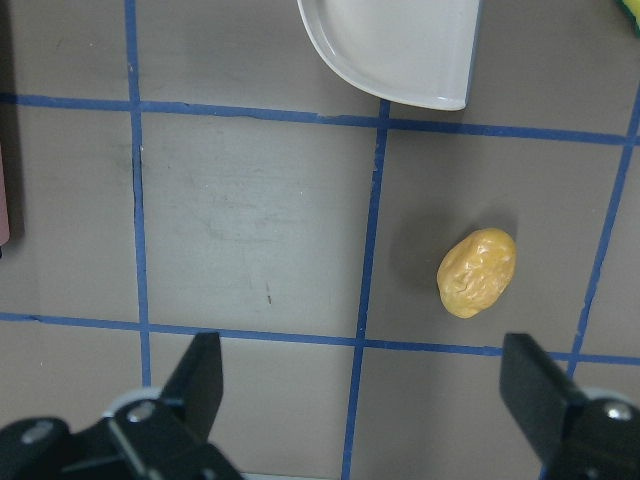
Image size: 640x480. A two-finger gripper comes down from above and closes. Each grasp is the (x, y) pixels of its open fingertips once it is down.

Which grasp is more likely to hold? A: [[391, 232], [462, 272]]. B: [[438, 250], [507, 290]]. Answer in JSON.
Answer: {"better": "B", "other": "finger_hits_object"}

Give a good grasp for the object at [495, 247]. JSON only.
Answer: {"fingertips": [[436, 252], [508, 290]]}

